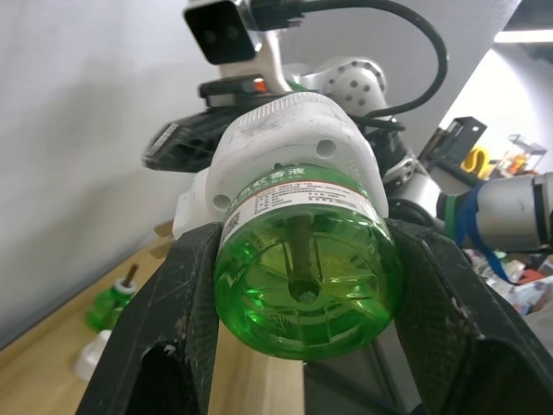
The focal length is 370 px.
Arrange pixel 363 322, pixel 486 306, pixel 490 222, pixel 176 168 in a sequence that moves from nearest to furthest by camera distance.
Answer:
pixel 486 306, pixel 363 322, pixel 176 168, pixel 490 222

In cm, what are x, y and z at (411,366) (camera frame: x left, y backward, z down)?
(-2.8, -7.6, 3.3)

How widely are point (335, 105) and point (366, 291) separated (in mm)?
63

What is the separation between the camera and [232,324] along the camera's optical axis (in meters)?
0.09

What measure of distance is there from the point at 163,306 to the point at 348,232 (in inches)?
1.53

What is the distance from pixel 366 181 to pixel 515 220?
0.23 meters

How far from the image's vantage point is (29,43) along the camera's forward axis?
0.23 m

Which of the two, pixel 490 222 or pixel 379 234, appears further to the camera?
pixel 490 222

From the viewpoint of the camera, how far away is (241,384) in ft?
1.09

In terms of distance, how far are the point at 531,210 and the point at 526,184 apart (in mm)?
23

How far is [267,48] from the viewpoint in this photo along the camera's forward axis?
0.22 metres

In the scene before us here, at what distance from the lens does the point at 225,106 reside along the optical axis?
0.22m

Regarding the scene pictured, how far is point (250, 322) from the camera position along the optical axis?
0.09 m

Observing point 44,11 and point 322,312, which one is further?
point 44,11

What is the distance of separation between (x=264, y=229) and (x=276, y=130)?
3.6 cm

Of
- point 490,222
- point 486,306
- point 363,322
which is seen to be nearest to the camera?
point 486,306

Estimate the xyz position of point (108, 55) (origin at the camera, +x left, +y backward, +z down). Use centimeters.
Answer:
(14.7, -31.2, -13.2)

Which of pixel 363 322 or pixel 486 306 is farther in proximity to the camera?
pixel 363 322

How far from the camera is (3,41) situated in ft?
0.70

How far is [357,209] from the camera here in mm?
79

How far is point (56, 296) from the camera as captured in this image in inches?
15.10

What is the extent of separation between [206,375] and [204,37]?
0.20 meters

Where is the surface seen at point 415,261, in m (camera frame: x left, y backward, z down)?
(-0.029, -0.076, 0.011)
